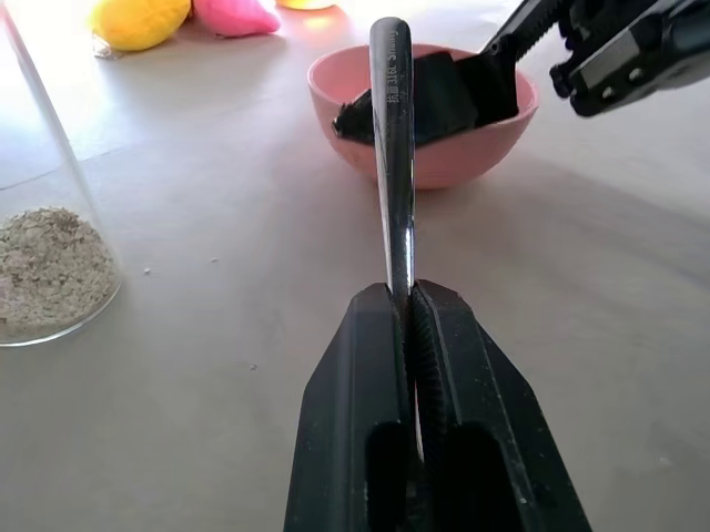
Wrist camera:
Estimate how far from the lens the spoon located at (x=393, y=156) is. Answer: 10.5 cm from the camera.
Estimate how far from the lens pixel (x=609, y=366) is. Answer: 16.9 cm from the camera.
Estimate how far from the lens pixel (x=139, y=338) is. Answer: 17.3 cm from the camera.
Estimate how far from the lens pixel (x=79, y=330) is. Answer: 17.4 cm from the camera.
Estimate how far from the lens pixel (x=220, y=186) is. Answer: 25.4 cm from the camera.
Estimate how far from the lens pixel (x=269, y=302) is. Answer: 18.9 cm from the camera.
